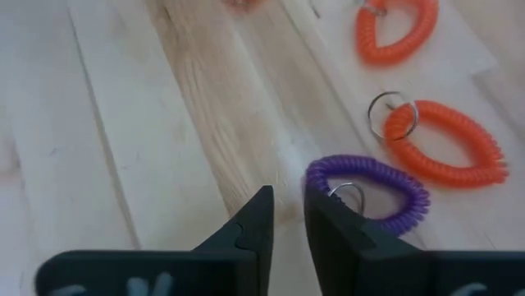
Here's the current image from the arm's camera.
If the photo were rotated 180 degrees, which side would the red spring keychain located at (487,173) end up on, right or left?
left
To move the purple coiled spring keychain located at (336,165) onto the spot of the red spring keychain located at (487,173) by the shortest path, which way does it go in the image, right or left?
right
